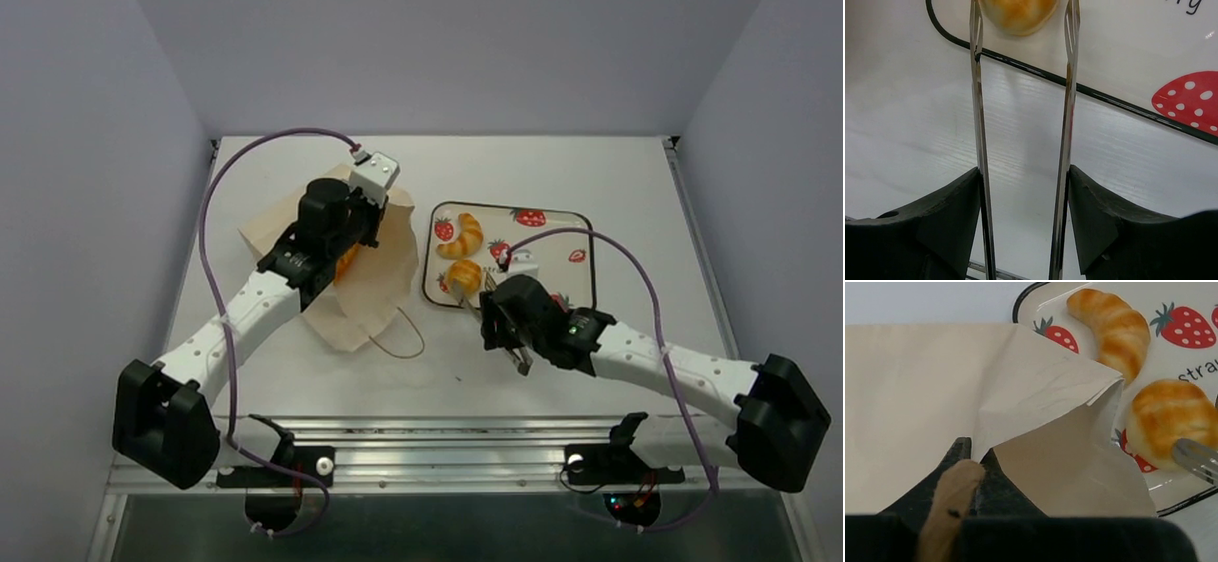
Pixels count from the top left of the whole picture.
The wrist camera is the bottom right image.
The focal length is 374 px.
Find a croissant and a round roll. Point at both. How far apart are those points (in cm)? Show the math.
Croissant: pixel (1111, 330), depth ≈ 35.1 cm
Round roll: pixel (1173, 418), depth ≈ 30.5 cm
Difference across the image ≈ 9.0 cm
Depth difference = 35.1 − 30.5 = 4.6 cm
Straight-line distance = √(difference across the image² + depth difference²) = √(9.0² + 4.6²) = 10.1 cm
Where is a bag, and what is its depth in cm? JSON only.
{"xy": [895, 396], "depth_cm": 36.7}
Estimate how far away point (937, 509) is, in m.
0.08
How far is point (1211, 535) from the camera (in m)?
0.32
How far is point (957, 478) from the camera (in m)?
0.10
